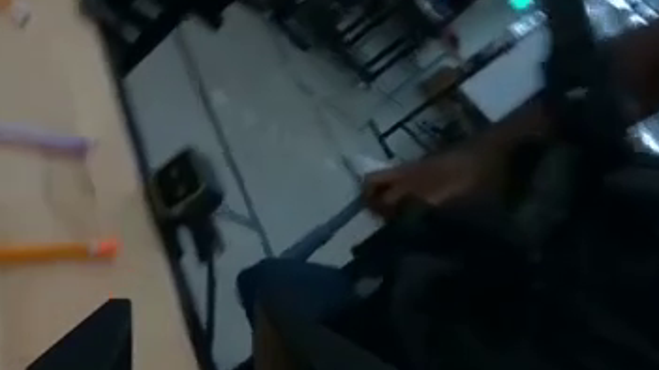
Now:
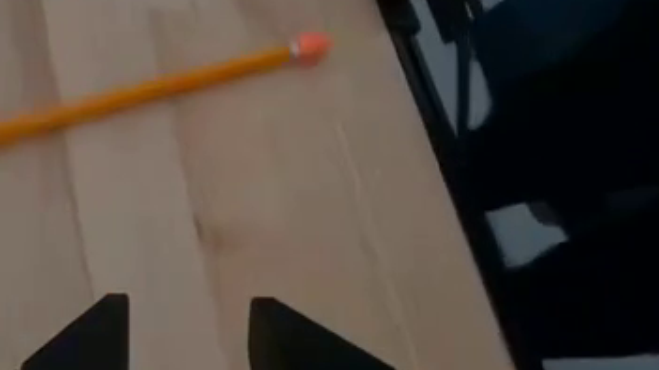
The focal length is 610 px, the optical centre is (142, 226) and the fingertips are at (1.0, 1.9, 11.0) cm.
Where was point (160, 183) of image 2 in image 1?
out of view
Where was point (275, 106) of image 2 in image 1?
[74, 285]
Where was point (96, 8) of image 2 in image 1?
out of view
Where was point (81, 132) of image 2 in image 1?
out of view
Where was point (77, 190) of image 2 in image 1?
out of view
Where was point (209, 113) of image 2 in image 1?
[23, 280]
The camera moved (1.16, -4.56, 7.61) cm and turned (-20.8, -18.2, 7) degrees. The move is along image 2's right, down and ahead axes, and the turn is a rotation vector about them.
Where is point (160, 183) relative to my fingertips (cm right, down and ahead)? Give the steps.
Match in image 1: out of view, so can't triangulate
Depth by eye ≈ 24.3 cm
Right of the camera = (x - centre x) * depth / focal length = (160 - 142) * 24.3 / 610 = 0.7 cm
Down from the camera = (y - centre y) * depth / focal length = (183 - 226) * 24.3 / 610 = -1.7 cm
From the fingertips = (right, down, depth) - fingertips = (0.7, -1.7, 24.3) - (1.0, 1.9, 11.0) = (-0.3, -3.6, 13.3) cm
Between the fingers? no
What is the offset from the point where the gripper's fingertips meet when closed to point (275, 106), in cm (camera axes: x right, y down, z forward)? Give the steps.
Match in image 1: (74, 285)
Lens distortion: small
Without the rotation = (74, 285) rotated by (20.8, 18.2, -7) degrees = (266, 53)
Shift in y = 53 - 106 = -53 px
Pixels from centre = 53 - 226 = -173 px
Depth = (focal length * move down - pixels from centre * move ahead) / shift = (610 * (-4.56) - (-173) * 7.61) / (-53) = (-2781.6 - (-1316.53)) / (-53) = -1465.07 / (-53) = 27.6 cm
Right of the camera = (x - centre x) * depth / focal length = (275 - 142) * 27.6 / 610 = 6.0 cm
Down from the camera = (y - centre y) * depth / focal length = (106 - 226) * 27.6 / 610 = -5.4 cm
From the fingertips = (right, down, depth) - fingertips = (6.0, -5.4, 27.6) - (1.0, 1.9, 11.0) = (5.0, -7.3, 16.6) cm
Between the fingers? no
